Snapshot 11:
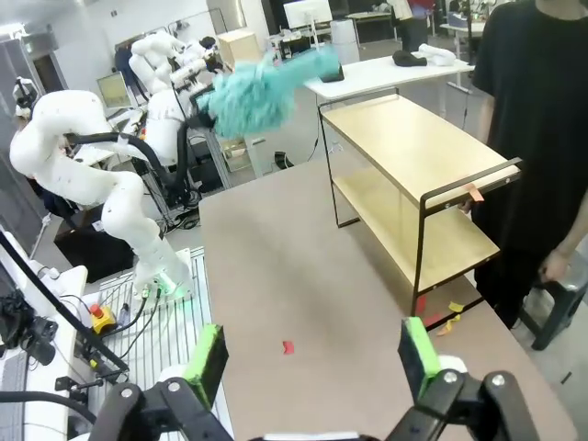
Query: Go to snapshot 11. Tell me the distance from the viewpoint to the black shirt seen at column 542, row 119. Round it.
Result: around 0.56 m
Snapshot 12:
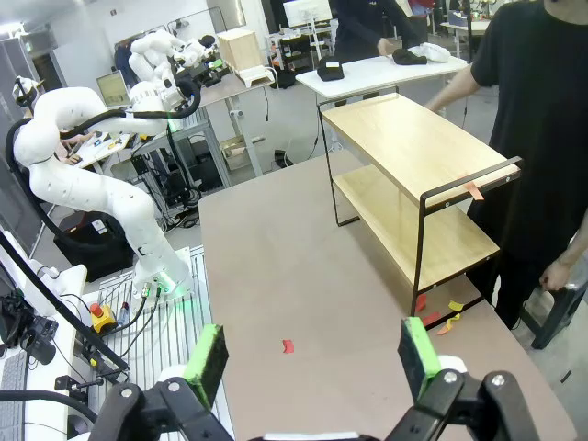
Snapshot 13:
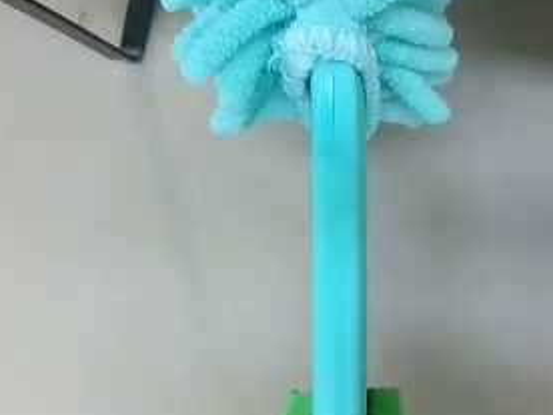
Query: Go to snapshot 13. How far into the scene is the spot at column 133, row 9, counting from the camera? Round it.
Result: around 0.29 m
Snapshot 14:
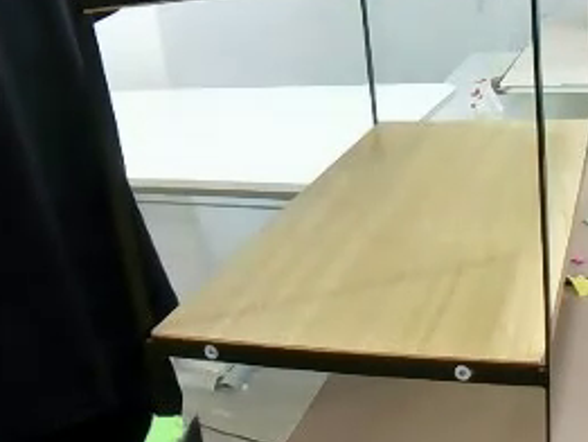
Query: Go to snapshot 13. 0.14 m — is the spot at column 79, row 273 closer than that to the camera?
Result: no
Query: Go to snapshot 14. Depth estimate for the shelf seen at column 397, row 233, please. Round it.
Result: around 0.50 m
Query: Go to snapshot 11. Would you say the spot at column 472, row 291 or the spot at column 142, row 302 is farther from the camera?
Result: the spot at column 142, row 302
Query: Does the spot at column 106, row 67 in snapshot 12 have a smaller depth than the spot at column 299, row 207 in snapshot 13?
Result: no
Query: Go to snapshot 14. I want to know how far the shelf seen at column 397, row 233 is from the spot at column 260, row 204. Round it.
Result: around 0.72 m
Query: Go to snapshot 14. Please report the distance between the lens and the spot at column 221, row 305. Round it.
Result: around 0.43 m
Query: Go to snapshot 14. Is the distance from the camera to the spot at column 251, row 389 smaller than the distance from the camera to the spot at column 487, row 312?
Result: no
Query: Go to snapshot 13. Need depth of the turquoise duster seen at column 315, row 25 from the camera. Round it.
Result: around 0.12 m
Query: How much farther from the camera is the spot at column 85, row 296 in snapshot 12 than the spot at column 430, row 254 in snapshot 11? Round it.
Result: 0.57 m
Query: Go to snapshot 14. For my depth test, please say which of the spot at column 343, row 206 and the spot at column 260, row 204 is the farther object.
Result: the spot at column 260, row 204
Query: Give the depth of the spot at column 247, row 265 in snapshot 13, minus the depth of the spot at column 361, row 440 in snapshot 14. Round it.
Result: -0.29 m
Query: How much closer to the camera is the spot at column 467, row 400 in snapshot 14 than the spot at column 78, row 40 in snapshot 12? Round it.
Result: 3.71 m
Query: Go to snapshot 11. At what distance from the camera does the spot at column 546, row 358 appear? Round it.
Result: around 1.17 m
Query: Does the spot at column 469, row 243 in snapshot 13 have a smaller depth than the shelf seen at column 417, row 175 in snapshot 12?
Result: yes
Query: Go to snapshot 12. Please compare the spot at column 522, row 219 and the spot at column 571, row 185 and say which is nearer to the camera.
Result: the spot at column 571, row 185
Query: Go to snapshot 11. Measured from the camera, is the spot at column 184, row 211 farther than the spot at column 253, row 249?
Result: yes
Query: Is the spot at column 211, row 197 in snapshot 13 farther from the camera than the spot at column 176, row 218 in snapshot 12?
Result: no
